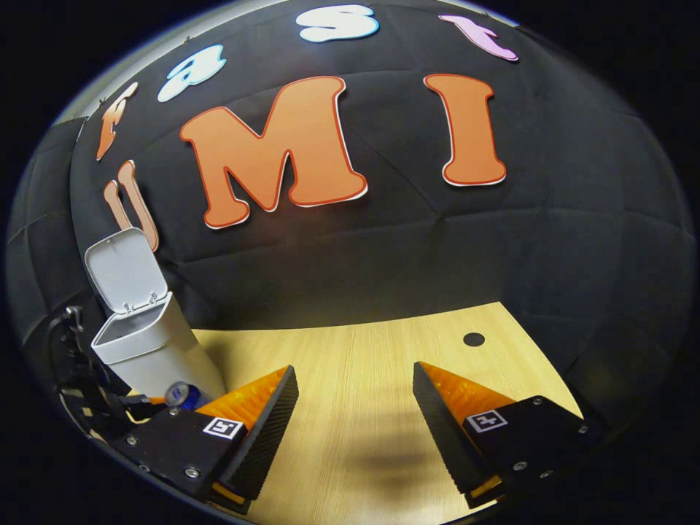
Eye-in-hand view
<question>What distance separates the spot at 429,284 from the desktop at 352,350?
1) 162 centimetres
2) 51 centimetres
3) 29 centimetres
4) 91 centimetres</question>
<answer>3</answer>
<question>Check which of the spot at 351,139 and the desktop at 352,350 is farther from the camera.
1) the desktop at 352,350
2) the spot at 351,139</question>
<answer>1</answer>
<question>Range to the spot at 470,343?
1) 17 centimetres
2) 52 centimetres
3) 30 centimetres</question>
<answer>2</answer>
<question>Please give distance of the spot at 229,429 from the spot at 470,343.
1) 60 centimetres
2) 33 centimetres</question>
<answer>1</answer>
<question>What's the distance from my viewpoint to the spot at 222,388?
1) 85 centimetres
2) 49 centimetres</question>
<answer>2</answer>
